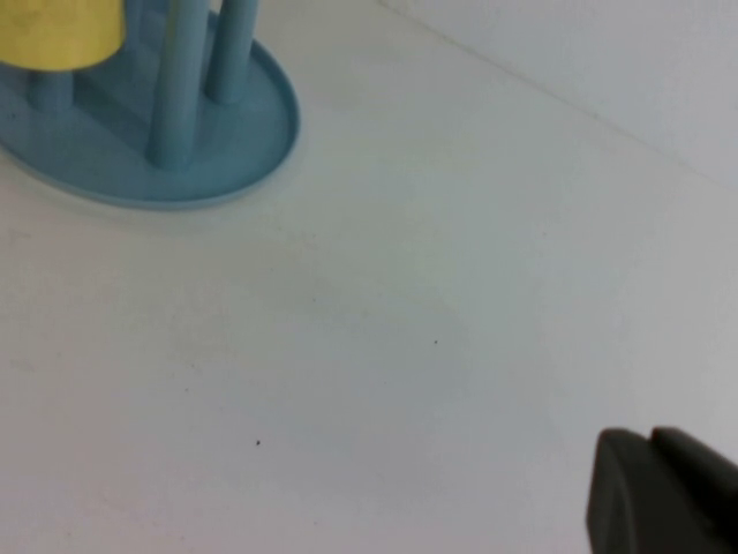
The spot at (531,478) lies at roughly 14 inches from the camera.
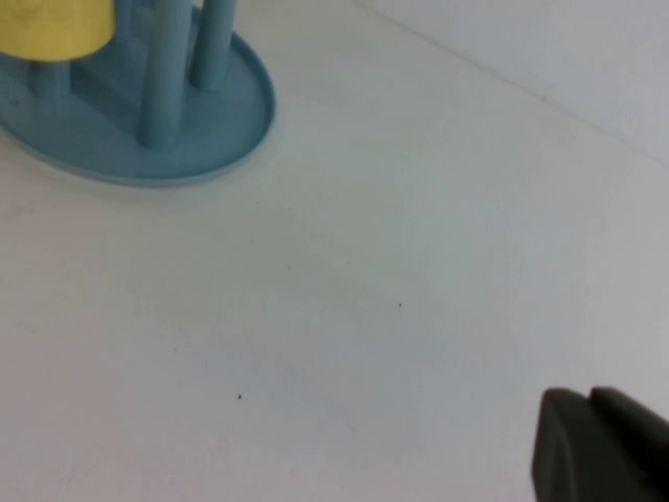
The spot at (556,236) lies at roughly 19 inches from the camera.
